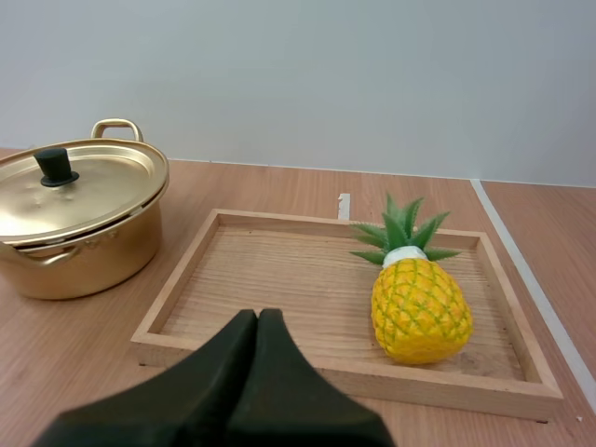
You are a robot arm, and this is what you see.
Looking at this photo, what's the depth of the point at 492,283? That's 28.9 centimetres.
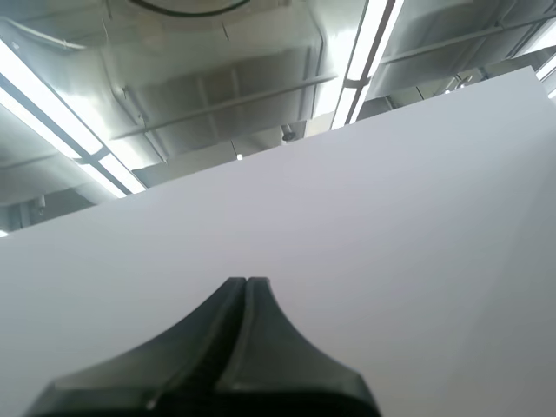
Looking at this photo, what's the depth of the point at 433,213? That's 62.5 centimetres.
